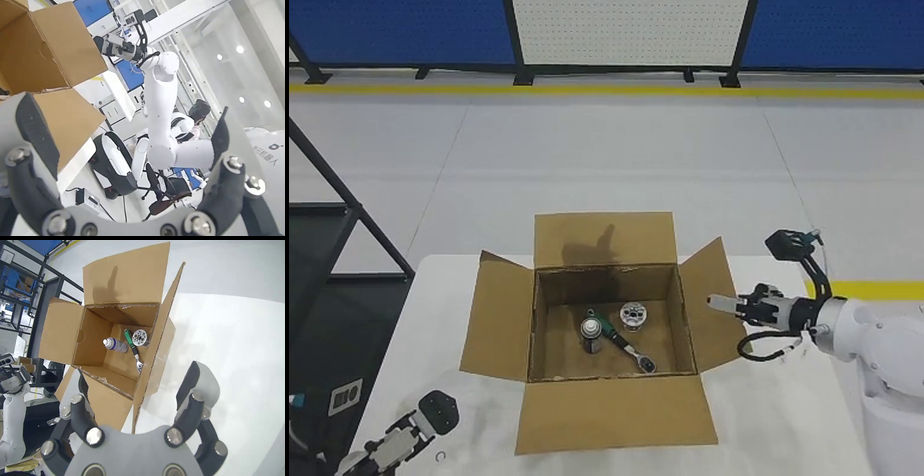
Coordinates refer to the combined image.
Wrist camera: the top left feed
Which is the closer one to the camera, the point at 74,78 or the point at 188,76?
the point at 74,78

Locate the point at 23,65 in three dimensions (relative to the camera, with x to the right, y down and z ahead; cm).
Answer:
(-31.5, -13.9, 46.2)

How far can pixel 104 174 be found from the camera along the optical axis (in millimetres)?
2064

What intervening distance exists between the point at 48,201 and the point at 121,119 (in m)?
3.247

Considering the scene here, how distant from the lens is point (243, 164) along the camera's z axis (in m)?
0.084

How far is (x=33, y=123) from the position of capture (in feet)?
0.293

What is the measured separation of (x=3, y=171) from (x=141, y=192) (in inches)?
130.15

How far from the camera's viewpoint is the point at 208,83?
19.494 ft

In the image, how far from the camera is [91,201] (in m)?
1.639

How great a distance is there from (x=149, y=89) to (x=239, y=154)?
0.528m

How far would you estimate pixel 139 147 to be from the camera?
2227 millimetres

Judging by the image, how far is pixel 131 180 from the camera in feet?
6.997

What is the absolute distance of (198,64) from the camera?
5.892 meters

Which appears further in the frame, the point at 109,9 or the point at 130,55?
the point at 109,9

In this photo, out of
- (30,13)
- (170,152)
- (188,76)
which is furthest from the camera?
(188,76)

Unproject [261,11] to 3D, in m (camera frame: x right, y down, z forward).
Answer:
(2.242, -1.991, 3.440)

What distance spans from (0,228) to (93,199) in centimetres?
176.7

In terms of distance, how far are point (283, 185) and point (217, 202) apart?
0.312 m

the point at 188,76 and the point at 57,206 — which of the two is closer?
the point at 57,206

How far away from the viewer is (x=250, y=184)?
80mm

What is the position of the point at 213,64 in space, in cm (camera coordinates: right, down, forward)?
(214.4, -163.0, 575.1)

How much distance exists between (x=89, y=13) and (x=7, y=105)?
5.013 metres

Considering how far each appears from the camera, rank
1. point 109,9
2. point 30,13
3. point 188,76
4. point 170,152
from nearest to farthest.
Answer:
point 30,13, point 170,152, point 109,9, point 188,76
